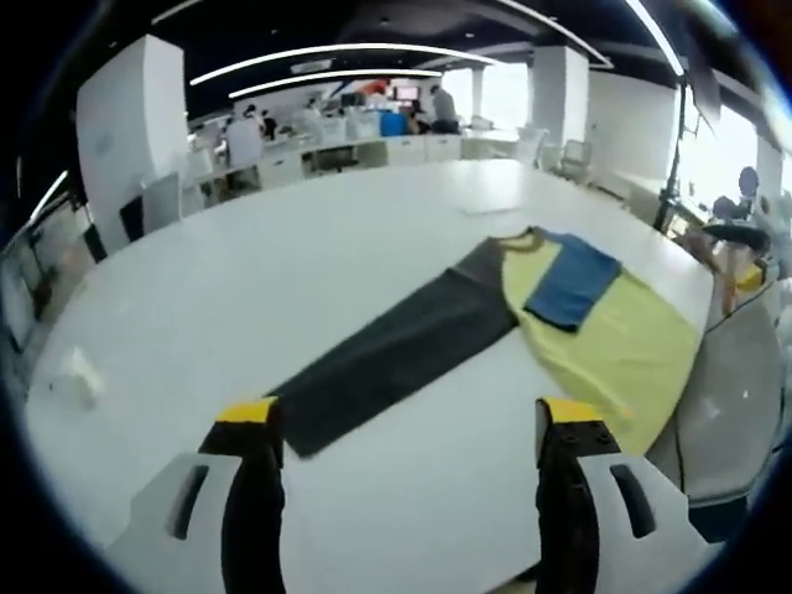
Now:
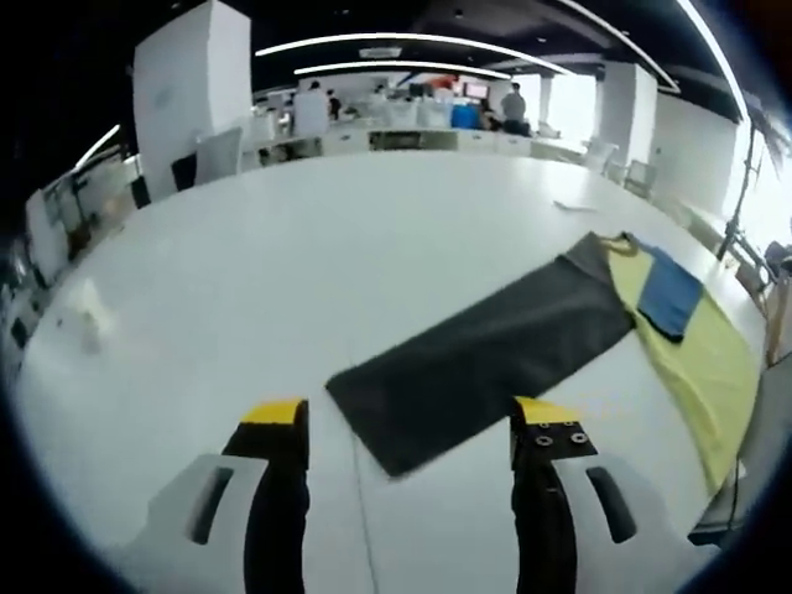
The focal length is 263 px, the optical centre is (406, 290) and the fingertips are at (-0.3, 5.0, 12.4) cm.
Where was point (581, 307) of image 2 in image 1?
[458, 316]
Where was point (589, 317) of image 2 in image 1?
[467, 323]
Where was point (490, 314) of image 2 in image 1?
[381, 330]
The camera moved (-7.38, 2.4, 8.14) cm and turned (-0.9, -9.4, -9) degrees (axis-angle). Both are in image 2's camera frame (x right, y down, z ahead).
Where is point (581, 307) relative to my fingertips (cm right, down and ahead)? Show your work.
Match in image 1: (458, 316)
Lens distortion: too large to triangulate
Depth ≈ 24.1 cm
Right of the camera ≈ 19.1 cm
Down from the camera ≈ 1.9 cm
Offset = (right, down, depth) - fingertips = (19.1, 1.9, 24.1) - (-0.3, 5.0, 12.4) = (19.4, -3.1, 11.7) cm
Between the fingers? no
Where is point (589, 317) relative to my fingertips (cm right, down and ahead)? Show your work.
Match in image 1: (467, 323)
Lens distortion: too large to triangulate
Depth ≈ 23.0 cm
Right of the camera ≈ 19.6 cm
Down from the camera ≈ 2.9 cm
Offset = (right, down, depth) - fingertips = (19.6, 2.9, 23.0) - (-0.3, 5.0, 12.4) = (19.9, -2.1, 10.6) cm
Between the fingers? no
